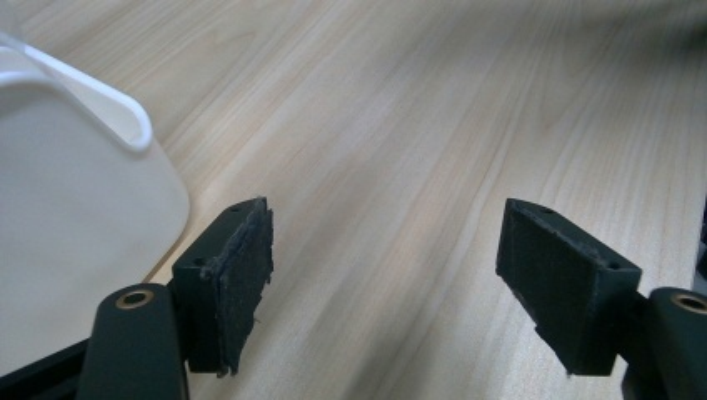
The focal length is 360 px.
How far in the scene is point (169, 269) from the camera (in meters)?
0.14

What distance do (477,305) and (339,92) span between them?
0.399 ft

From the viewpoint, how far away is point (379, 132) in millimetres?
175

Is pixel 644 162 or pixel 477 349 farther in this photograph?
pixel 644 162

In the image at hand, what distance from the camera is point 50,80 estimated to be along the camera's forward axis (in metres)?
0.07

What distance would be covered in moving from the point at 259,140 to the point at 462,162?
9.6 centimetres

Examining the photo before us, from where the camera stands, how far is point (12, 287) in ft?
0.30

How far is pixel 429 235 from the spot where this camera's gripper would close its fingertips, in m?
0.04

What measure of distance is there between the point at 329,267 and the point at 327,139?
0.06m

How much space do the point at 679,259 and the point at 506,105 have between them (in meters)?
0.10

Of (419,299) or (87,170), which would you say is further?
(419,299)

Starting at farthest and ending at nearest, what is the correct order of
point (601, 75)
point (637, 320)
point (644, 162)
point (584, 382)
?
point (601, 75) > point (644, 162) > point (584, 382) > point (637, 320)

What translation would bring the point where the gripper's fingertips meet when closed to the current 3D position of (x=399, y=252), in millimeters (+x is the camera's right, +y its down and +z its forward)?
(9, 14, 33)

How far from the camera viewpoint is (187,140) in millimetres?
176

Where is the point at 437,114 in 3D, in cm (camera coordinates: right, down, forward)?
(4.2, -4.3, 17.9)

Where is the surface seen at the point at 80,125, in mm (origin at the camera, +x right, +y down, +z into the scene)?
(-64, -17, 84)

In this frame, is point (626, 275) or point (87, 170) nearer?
point (626, 275)

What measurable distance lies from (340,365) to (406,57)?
0.16m

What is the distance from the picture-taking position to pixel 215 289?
0.06 metres

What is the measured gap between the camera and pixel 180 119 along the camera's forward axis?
18.2 cm

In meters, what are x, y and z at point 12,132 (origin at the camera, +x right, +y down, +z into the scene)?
(-0.069, -0.014, 0.073)

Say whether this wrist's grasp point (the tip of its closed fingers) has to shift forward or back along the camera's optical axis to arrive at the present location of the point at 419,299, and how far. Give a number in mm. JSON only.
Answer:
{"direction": "forward", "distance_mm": 24}

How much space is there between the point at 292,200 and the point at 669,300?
127 mm

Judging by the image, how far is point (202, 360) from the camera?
6.6 cm

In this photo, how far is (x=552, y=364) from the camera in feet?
0.41

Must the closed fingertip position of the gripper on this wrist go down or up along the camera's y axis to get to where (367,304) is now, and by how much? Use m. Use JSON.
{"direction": "down", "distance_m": 0.032}

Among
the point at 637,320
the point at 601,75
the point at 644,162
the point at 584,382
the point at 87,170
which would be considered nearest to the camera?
the point at 637,320
